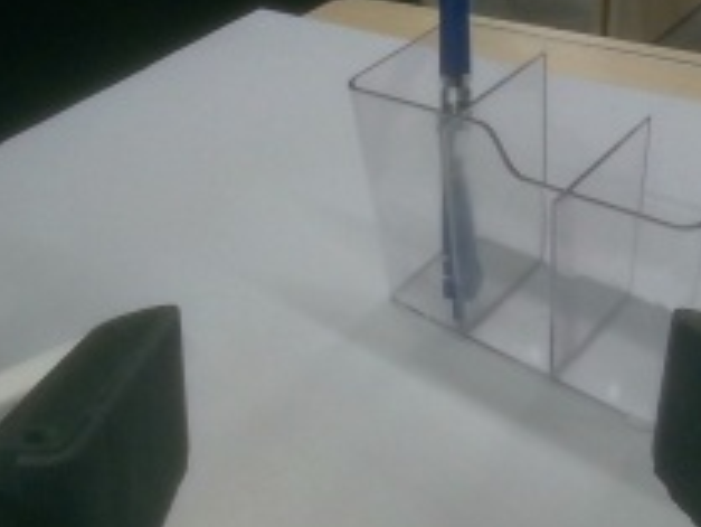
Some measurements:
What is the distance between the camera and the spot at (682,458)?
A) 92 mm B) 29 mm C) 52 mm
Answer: A
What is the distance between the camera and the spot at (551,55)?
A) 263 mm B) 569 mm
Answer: A
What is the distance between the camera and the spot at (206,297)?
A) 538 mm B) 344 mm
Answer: B
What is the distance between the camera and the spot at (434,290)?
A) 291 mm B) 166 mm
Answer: A
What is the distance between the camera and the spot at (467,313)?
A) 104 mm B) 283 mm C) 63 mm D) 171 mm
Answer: B
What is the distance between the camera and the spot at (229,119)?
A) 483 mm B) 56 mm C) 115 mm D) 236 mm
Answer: A
